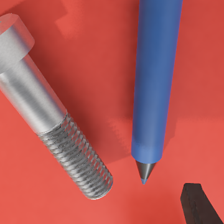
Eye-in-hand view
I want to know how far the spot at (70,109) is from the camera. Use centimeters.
About 13.5 centimeters.
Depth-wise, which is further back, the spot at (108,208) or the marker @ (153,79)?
The spot at (108,208).
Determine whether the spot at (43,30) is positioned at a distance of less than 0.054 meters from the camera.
No.
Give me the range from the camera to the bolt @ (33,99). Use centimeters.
About 10.9 centimeters.
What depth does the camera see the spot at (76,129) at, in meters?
About 0.125 meters.
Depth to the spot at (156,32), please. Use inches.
About 4.1 inches.
